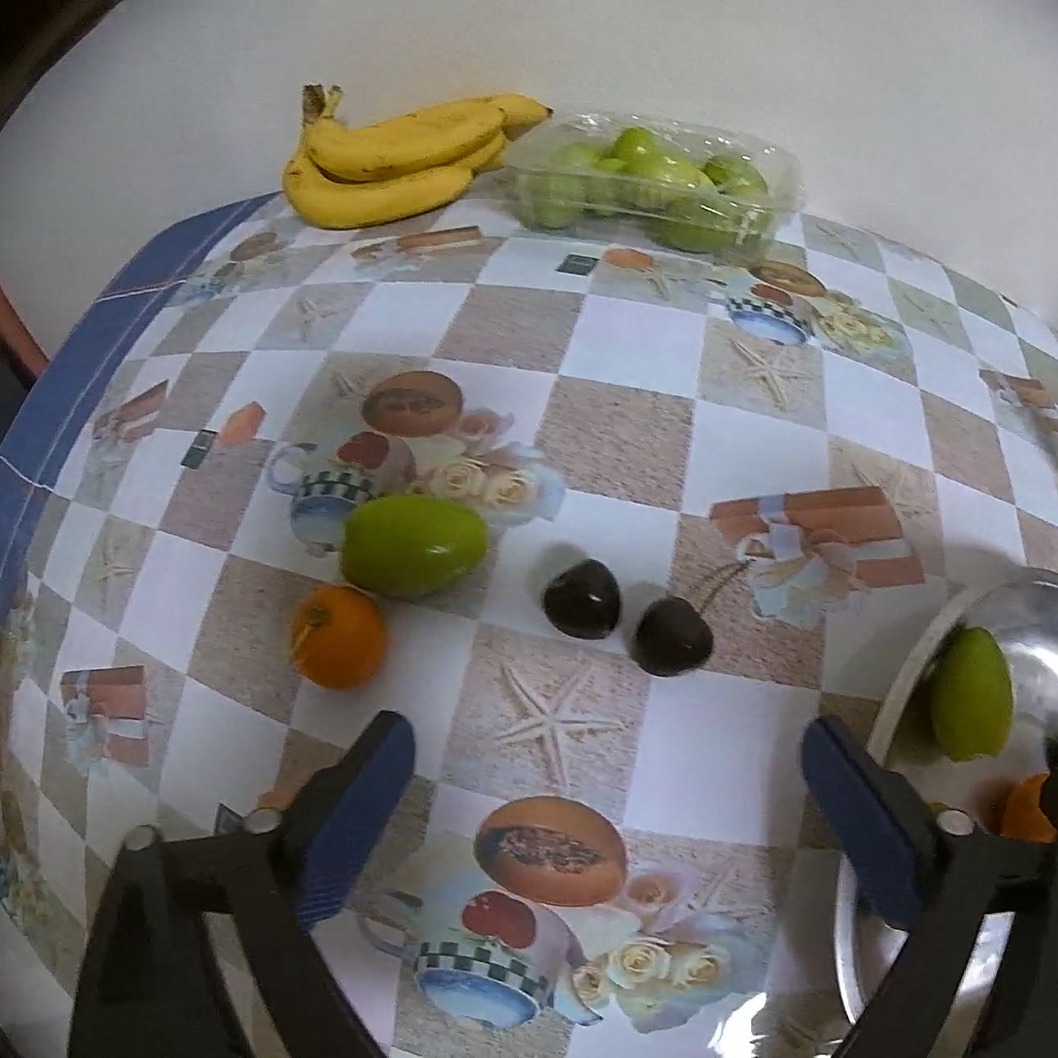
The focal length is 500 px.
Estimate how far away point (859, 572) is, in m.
0.194
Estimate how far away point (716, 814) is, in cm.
16.0
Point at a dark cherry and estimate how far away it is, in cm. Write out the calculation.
Location: (583, 601)
Edge pixels: (565, 571), (604, 637)
Span in pixels = √((604 − 565)² + (637 − 571)²) = 77 px
Physical span ≈ 2.6 cm
Depth = focal length × physical span / span in pixels = 500 × 2.6 / 77 = 16.9 cm
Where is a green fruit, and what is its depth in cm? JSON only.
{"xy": [402, 545], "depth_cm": 15.8}
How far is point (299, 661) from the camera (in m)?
0.146
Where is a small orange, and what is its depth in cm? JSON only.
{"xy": [339, 630], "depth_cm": 14.7}
